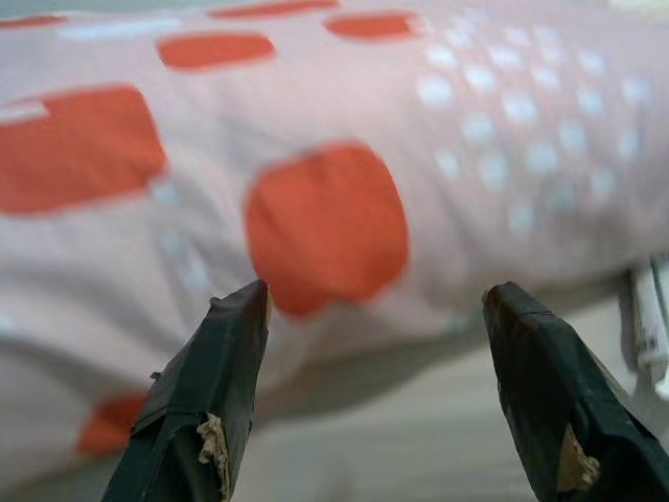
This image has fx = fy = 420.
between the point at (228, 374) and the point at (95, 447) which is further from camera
the point at (95, 447)
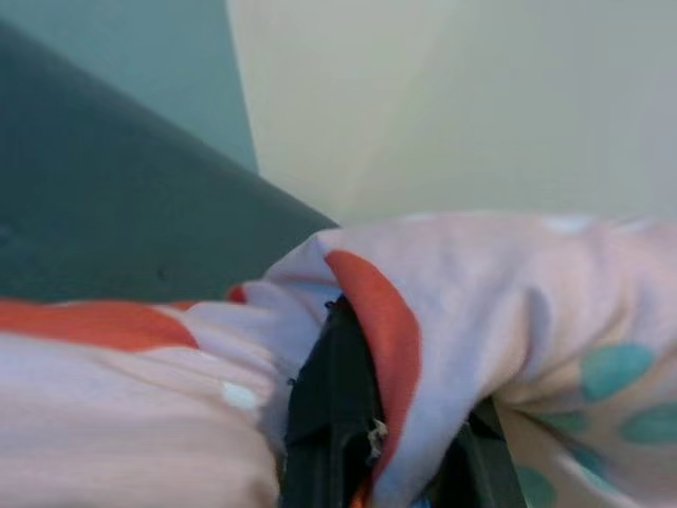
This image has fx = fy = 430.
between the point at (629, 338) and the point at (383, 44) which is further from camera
the point at (383, 44)
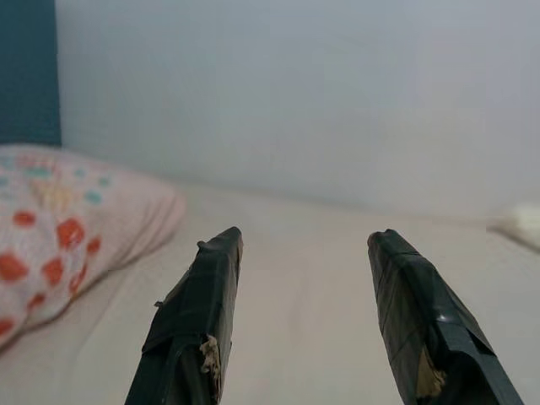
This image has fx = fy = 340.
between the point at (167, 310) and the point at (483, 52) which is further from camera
the point at (483, 52)
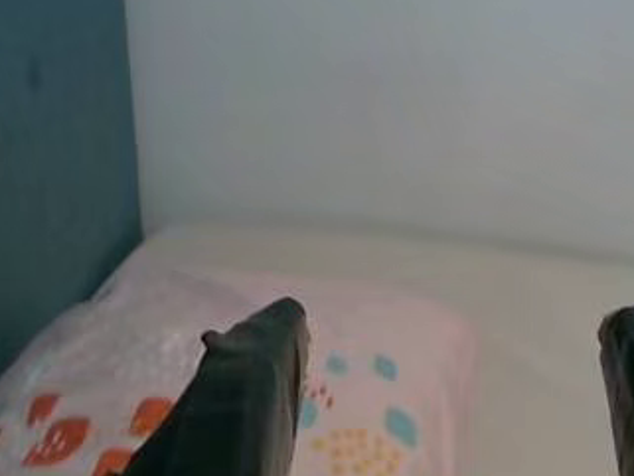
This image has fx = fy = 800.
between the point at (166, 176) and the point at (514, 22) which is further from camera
the point at (166, 176)
